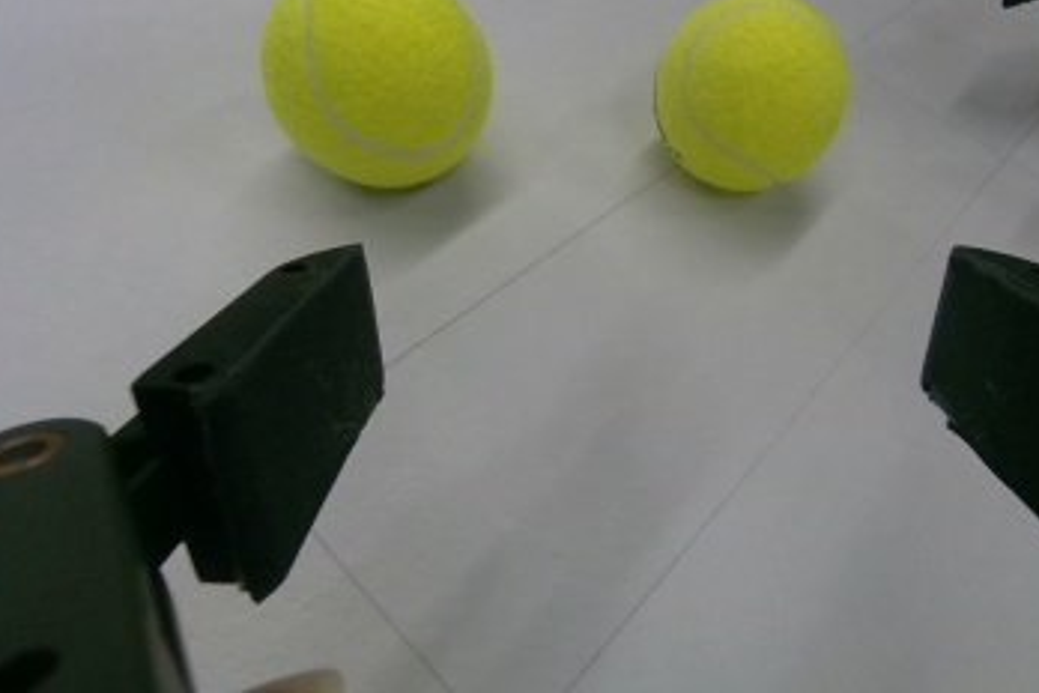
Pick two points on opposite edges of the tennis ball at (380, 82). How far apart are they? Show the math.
Actual size ~ 6.3 cm
Opposite edges: (264, 82), (491, 82)
Apparent size = 491 - 264 = 227 px
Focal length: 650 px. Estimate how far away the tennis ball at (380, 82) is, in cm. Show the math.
Depth = focal length * actual size / apparent size = 650 * 6.3 / 227 = 18.0 cm
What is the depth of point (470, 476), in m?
0.166
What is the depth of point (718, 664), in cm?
15.0
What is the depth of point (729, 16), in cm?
20.1
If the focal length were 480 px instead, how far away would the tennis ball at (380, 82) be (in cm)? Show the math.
Depth = focal length * actual size / apparent size = 480 * 6.3 / 227 = 13.3 cm
